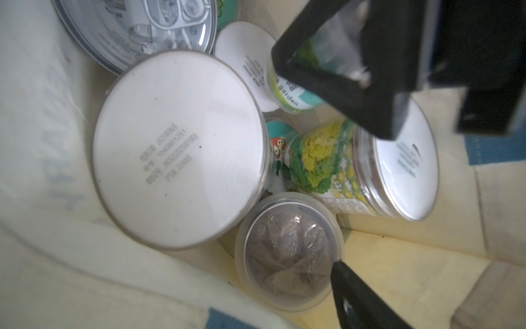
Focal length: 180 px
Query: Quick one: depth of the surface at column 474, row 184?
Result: about 13 cm
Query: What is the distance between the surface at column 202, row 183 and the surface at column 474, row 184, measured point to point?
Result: about 18 cm
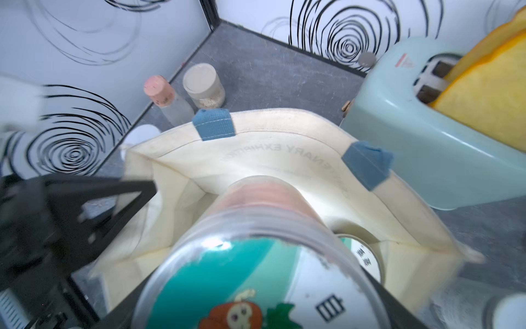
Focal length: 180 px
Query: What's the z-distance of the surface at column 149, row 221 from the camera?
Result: about 21 cm
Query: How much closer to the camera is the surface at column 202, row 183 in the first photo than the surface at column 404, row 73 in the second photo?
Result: 15 cm
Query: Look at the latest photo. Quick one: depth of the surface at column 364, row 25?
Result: about 39 cm
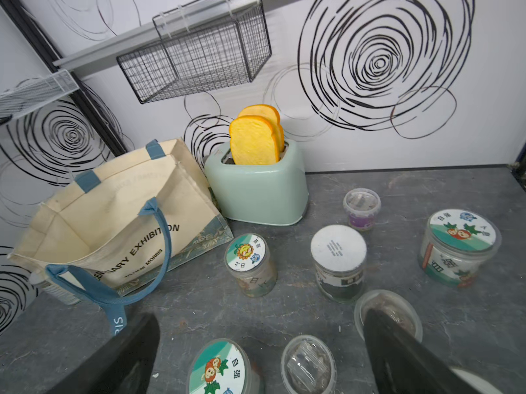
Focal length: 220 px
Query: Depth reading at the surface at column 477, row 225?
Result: about 33 cm
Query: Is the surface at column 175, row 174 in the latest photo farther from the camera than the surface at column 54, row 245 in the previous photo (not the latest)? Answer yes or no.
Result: yes
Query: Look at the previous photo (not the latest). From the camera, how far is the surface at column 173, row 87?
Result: about 51 cm
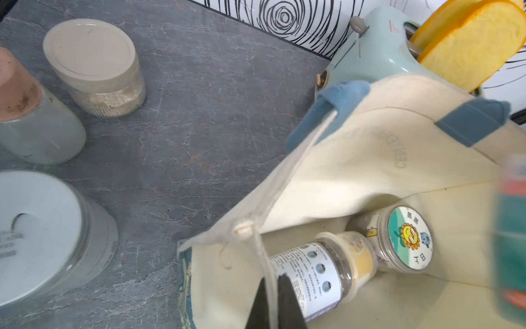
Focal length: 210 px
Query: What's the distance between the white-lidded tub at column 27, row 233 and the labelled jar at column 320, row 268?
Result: about 23 cm
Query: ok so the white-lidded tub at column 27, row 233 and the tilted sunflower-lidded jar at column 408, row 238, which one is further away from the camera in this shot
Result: the tilted sunflower-lidded jar
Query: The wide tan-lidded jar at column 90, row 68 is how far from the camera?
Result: about 23 cm
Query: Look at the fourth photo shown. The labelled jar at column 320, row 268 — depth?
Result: about 20 cm
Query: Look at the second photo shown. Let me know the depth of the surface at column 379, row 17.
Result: about 36 cm
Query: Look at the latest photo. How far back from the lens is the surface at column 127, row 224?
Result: about 26 cm
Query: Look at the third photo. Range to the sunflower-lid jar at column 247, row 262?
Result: about 39 cm
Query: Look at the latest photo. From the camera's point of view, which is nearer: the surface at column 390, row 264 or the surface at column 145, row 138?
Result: the surface at column 390, row 264
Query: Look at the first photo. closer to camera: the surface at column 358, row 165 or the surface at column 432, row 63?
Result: the surface at column 432, row 63
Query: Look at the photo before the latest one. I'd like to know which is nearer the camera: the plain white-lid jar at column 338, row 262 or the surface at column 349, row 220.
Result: the plain white-lid jar at column 338, row 262
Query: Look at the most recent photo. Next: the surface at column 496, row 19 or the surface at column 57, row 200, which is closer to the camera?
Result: the surface at column 57, row 200
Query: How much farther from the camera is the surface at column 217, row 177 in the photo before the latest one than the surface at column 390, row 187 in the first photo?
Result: 38 cm
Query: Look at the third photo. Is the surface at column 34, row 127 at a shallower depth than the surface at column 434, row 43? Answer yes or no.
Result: no
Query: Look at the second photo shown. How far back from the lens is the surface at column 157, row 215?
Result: about 22 cm
